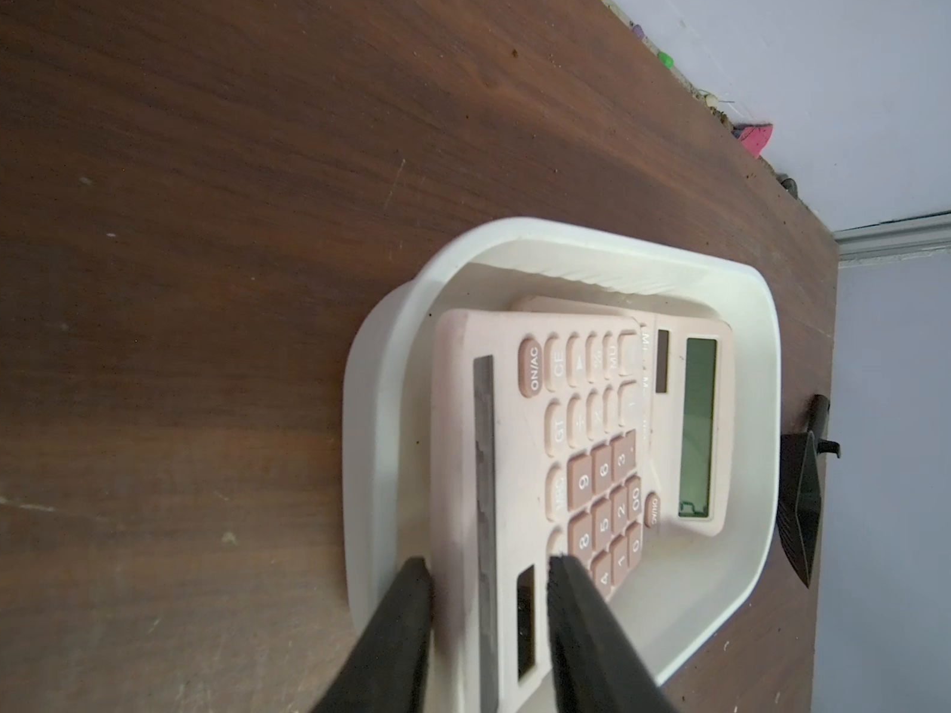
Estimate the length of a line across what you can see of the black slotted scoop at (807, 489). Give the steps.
Real span ≈ 20.5 cm
Edges: (802, 580), (814, 396)
Span in pixels = √((814 − 802)² + (580 − 396)²) = 184 px
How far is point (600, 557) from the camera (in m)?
0.155
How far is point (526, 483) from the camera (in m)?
0.117
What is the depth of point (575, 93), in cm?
22.0
